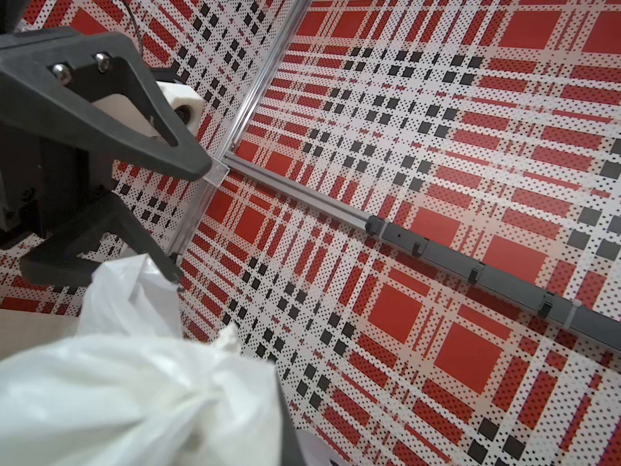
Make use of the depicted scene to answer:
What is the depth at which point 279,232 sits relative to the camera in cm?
76.0

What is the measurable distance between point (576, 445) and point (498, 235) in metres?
0.260

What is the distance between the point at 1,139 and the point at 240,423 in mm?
138

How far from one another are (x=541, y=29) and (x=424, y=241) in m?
0.397

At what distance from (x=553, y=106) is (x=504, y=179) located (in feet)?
0.419

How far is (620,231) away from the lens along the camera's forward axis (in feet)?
1.738

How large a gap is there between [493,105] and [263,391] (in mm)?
682

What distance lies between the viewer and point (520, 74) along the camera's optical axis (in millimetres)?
622

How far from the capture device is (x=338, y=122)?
2.480ft

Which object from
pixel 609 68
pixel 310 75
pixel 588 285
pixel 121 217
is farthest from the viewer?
pixel 310 75

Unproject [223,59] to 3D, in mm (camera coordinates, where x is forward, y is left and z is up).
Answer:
(769, 215, 399)

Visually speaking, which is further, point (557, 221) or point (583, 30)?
point (583, 30)

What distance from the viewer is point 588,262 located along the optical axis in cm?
53.7

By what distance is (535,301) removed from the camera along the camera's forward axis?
0.517 metres

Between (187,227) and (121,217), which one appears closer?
(121,217)

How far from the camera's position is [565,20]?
614mm

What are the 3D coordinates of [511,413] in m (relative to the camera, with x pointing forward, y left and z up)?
(0.542, -0.267, -0.229)

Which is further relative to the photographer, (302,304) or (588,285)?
(302,304)

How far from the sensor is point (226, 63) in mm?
781

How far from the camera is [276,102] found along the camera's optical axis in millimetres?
847

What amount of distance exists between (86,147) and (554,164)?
64.6 centimetres

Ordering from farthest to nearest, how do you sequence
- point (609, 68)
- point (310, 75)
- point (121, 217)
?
point (310, 75) → point (609, 68) → point (121, 217)

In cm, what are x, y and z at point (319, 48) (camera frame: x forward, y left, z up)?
(82.9, -1.8, 43.5)
